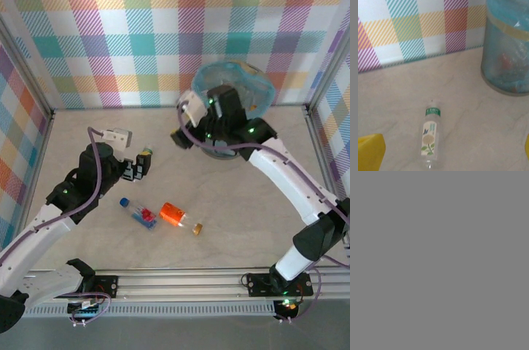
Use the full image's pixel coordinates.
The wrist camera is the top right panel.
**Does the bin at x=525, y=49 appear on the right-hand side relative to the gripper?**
Yes.

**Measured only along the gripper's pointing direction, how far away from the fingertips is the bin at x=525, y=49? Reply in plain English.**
Looks like 27.5 centimeters.

